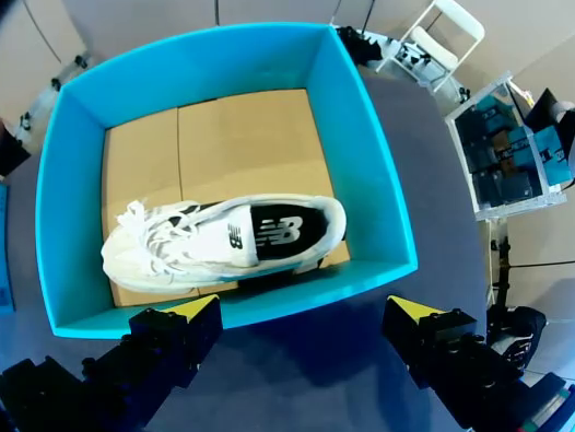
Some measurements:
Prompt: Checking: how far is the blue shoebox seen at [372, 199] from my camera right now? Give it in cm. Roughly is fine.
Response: around 23 centimetres

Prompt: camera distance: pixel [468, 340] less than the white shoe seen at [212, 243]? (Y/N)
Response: Y

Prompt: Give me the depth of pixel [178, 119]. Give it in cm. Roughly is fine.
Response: around 30 centimetres

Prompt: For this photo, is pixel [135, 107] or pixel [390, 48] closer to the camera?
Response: pixel [135, 107]

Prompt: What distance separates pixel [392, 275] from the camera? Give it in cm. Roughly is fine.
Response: around 17 centimetres

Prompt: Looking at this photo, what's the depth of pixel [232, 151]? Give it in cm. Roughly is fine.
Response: around 31 centimetres

